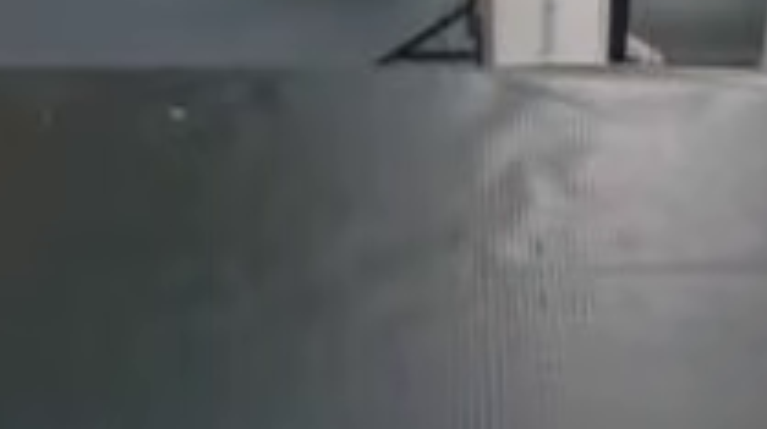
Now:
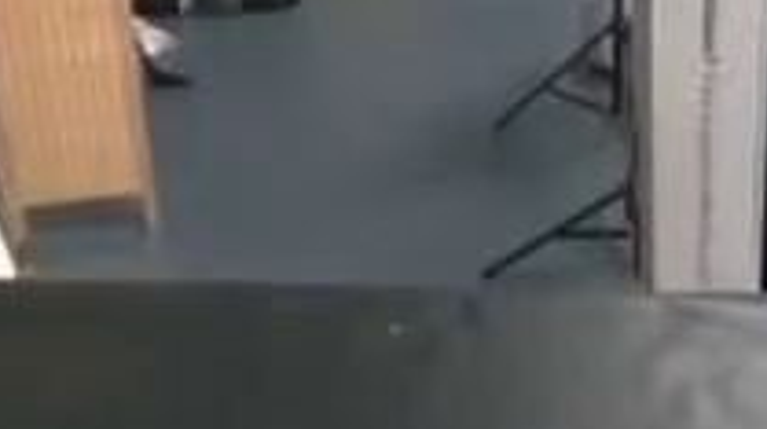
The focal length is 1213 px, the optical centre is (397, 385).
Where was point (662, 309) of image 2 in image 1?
[491, 84]
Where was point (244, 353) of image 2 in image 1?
out of view
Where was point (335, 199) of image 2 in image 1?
[163, 25]
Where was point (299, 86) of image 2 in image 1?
out of view
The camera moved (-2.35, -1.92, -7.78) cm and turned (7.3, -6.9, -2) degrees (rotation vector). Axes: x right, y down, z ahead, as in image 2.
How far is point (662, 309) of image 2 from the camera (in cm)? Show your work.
In image 1: (491, 84)
Lens distortion: small
With the camera's turn undone = (491, 84) rotated by (-7.3, 6.9, 2) degrees = (644, 246)
Parallax in y = 246 - 309 = -63 px
Pixels from centre = 246 - 385 = -139 px
Depth = (focal length * move down - pixels from centre * move ahead) / parallax = (1213 * (-1.92) - (-139) * (-7.78)) / (-63) = (-2328.96 - 1081.42) / (-63) = -3410.38 / (-63) = 54.1 cm
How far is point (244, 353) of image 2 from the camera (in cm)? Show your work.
In image 1: out of view, so can't triangulate
Depth by eye ~ 53.3 cm
